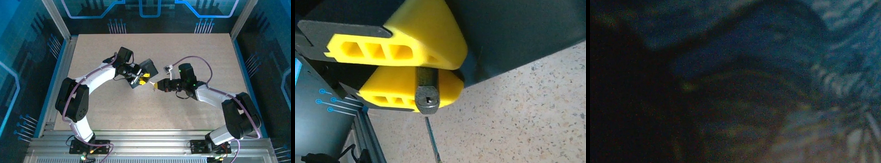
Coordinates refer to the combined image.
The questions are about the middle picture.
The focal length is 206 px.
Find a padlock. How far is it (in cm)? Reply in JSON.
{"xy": [427, 92], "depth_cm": 10.2}
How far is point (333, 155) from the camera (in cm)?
76.7
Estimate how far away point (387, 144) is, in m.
0.465
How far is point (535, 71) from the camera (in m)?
0.218
